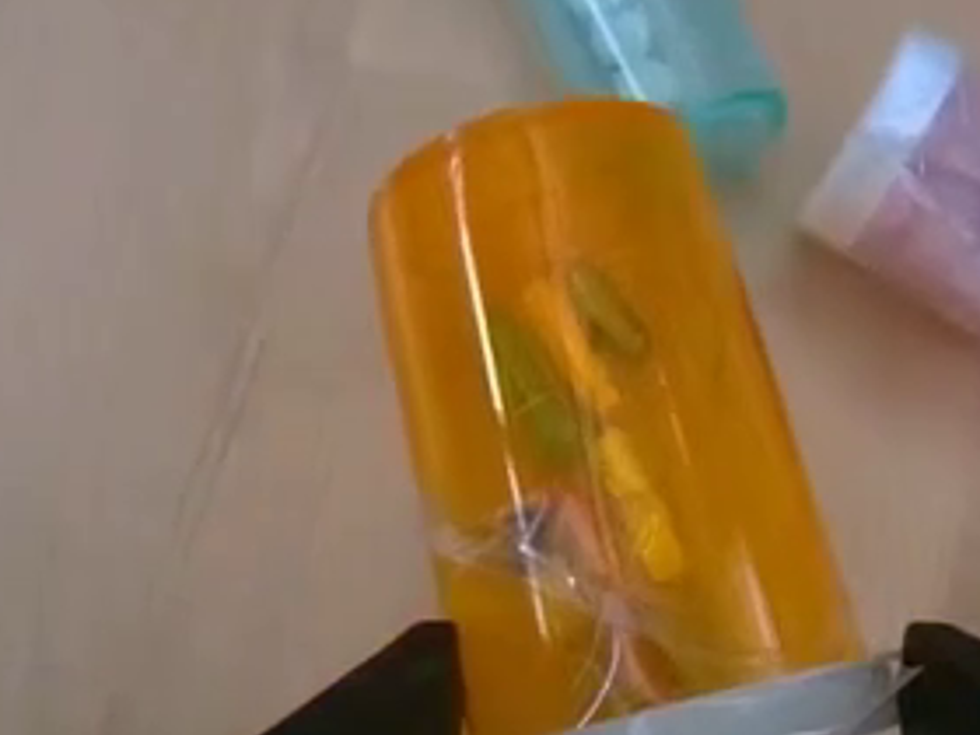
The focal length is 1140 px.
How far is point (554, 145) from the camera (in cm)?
10.9
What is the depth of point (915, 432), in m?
0.141
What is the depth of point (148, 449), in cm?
13.8
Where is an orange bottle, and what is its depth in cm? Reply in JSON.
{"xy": [628, 544], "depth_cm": 10.1}
